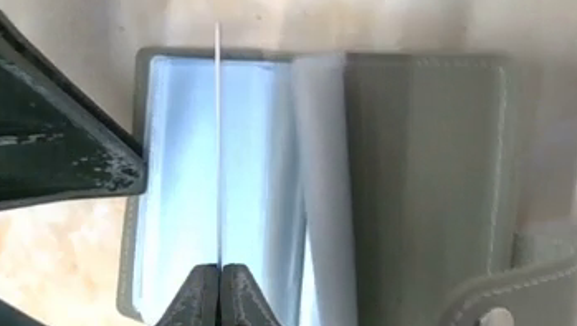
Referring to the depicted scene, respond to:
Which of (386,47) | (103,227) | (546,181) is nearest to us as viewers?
(546,181)

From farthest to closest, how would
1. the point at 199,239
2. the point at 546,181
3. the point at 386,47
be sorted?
the point at 199,239 → the point at 386,47 → the point at 546,181

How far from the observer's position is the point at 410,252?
18.0 centimetres

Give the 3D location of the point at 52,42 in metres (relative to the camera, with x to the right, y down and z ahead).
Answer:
(-0.102, -0.052, 0.302)

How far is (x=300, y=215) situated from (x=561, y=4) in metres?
0.090

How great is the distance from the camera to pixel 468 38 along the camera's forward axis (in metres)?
0.203

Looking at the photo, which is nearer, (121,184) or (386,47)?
(386,47)

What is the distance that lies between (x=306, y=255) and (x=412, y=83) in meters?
0.063

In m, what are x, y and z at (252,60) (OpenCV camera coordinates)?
(-0.012, -0.033, 0.229)

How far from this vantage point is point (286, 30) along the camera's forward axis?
0.236 meters

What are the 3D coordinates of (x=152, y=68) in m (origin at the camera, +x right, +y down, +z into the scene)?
(-0.049, -0.034, 0.255)

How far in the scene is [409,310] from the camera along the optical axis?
18.1 centimetres

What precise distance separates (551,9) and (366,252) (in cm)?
7.9

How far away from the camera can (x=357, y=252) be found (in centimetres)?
18.9

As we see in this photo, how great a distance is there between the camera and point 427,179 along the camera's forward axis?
0.571 ft

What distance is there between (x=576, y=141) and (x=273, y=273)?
0.093m

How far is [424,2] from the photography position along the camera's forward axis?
0.210 metres

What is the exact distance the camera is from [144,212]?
0.840ft

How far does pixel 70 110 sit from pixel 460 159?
0.431 ft

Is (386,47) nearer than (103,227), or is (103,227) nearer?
(386,47)

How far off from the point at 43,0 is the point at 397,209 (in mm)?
198

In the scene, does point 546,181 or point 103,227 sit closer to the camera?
point 546,181

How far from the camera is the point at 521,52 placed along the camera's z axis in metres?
0.195
